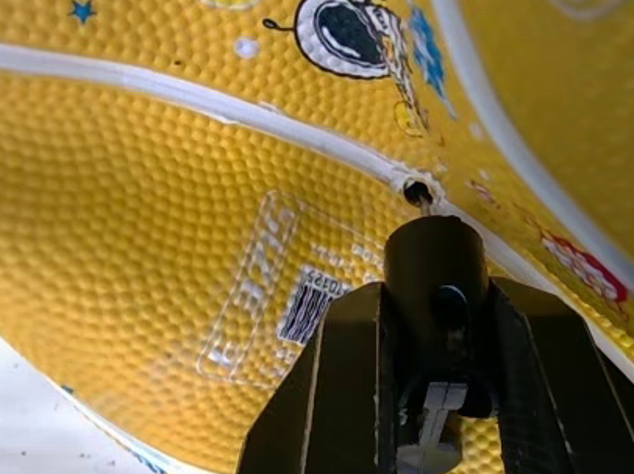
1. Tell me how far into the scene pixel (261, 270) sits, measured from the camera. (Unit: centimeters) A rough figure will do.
The depth is 11 cm.
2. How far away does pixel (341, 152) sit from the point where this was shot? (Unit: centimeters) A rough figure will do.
Pixel (341, 152) sits about 11 cm away.
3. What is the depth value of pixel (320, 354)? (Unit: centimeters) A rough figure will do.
Close to 8 cm.
